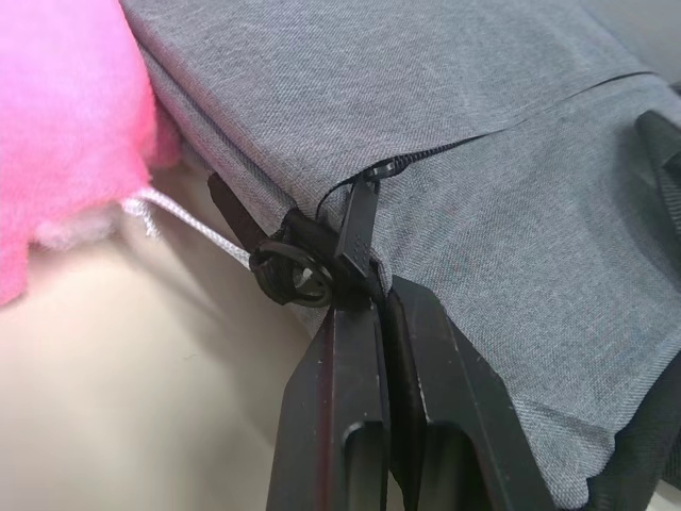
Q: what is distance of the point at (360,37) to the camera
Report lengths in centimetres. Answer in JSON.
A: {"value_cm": 12.6}
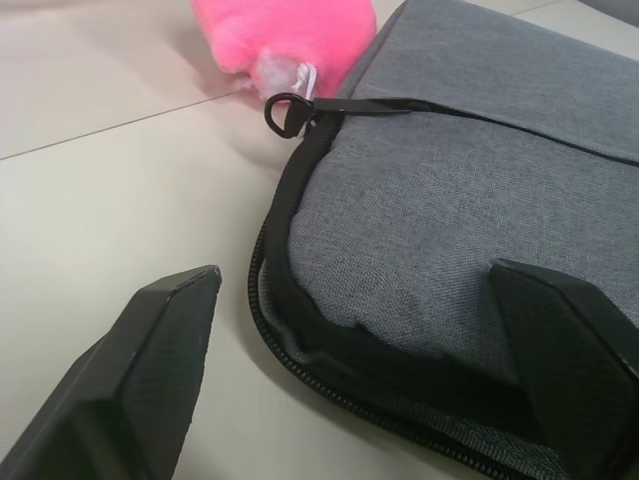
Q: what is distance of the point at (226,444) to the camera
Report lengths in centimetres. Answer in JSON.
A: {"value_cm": 10.1}
